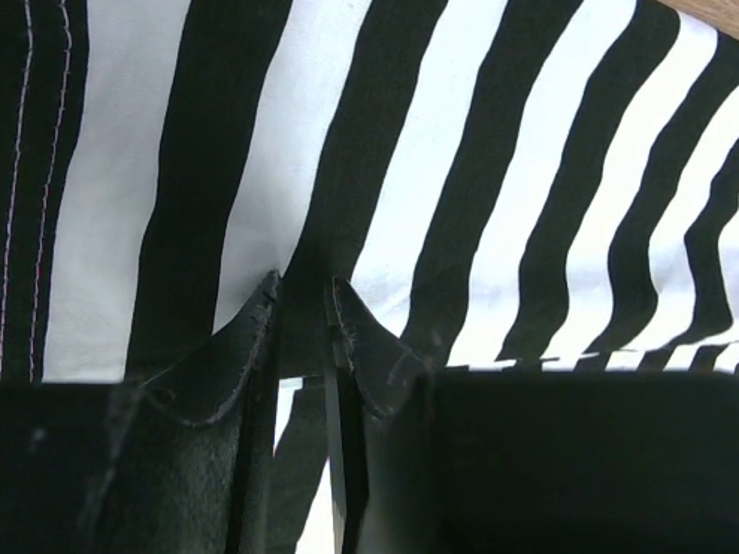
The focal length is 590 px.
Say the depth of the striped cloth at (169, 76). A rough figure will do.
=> Roughly 12 centimetres.
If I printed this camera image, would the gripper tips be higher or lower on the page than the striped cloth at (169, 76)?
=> Lower.
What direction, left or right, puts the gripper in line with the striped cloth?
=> Left.
